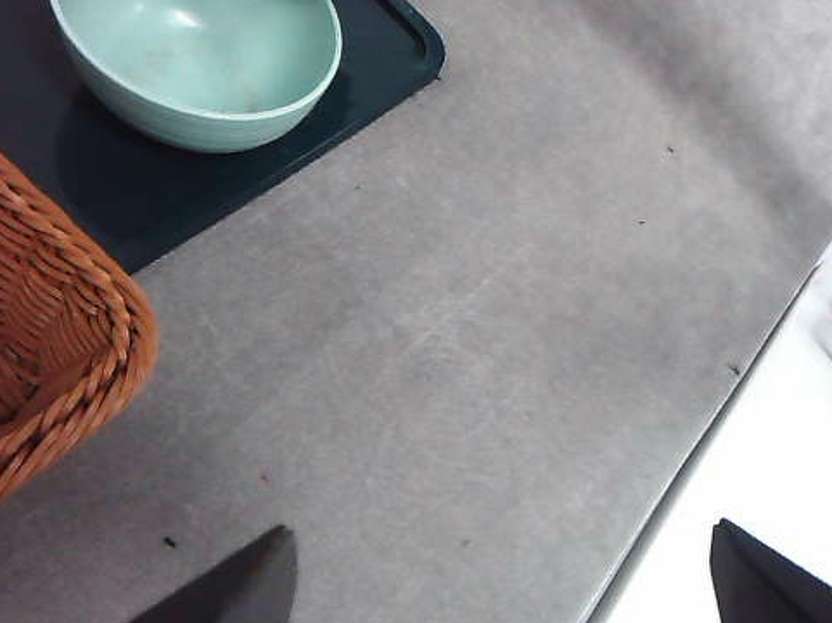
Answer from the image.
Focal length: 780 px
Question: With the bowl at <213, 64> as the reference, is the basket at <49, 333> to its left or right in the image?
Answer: left

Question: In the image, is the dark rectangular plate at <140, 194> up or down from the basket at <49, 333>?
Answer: up

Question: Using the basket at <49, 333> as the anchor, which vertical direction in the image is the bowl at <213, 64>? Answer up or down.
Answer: up

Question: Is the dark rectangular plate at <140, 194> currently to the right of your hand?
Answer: no

